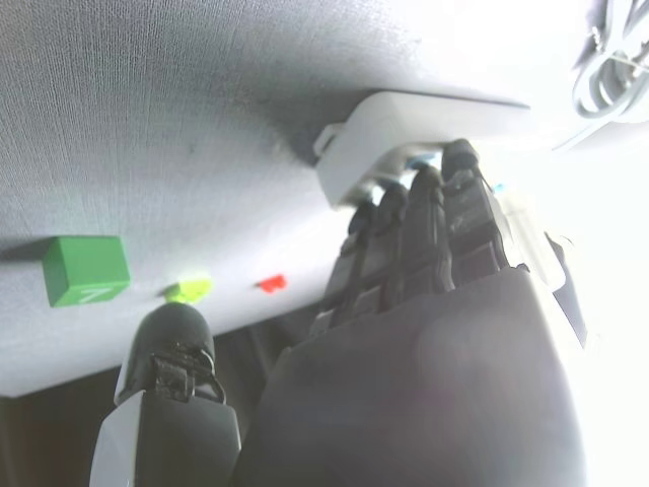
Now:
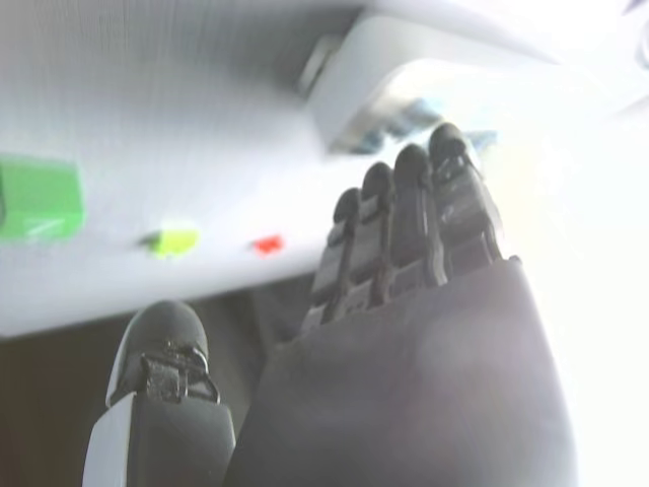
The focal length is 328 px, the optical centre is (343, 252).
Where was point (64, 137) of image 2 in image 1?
[115, 218]
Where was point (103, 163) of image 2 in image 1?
[142, 234]
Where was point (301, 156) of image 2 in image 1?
[308, 210]
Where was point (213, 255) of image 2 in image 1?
[222, 298]
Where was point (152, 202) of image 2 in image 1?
[177, 259]
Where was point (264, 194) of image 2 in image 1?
[273, 242]
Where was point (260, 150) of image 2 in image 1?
[273, 210]
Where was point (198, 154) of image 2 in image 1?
[221, 219]
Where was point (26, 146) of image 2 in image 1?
[83, 228]
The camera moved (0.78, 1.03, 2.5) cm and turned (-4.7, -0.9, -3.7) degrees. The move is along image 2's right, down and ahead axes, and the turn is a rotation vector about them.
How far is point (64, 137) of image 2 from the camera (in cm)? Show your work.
Same point in image 1: (115, 218)
Lens distortion: small
Without the rotation = (115, 218) rotated by (4.7, 0.9, 3.7) degrees = (123, 176)
Disparity in x = 123 - 64 = 59 px
Pixels from centre = 123 - 343 = -220 px
Depth = (focal length * move right - pixels from centre * move ahead) / disparity = (328 * 0.78 - (-220) * 2.5) / 59 = (255.84 - (-550)) / 59 = 805.84 / 59 = 13.7 cm
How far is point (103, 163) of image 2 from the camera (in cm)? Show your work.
Same point in image 1: (142, 234)
Lens distortion: small
Without the rotation = (142, 234) rotated by (4.7, 0.9, 3.7) degrees = (150, 194)
Disparity in x = 150 - 103 = 47 px
Pixels from centre = 150 - 343 = -193 px
Depth = (focal length * move right - pixels from centre * move ahead) / disparity = (328 * 0.78 - (-193) * 2.5) / 47 = (255.84 - (-482.5)) / 47 = 738.34 / 47 = 15.7 cm
